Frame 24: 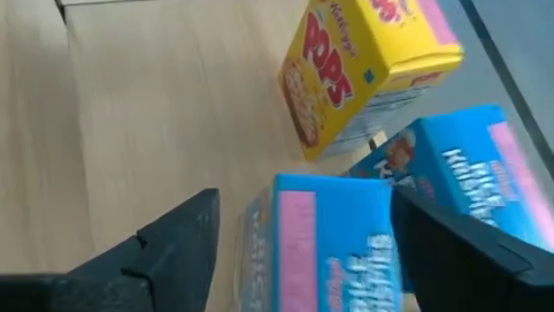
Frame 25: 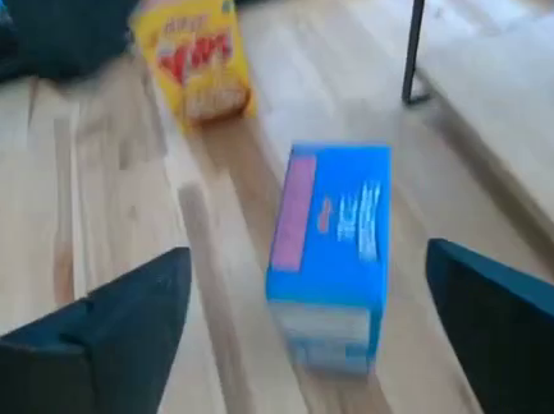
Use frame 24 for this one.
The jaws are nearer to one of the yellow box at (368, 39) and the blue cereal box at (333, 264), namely the blue cereal box.
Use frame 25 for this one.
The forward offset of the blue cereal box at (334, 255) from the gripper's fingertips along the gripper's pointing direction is 0.038 m.
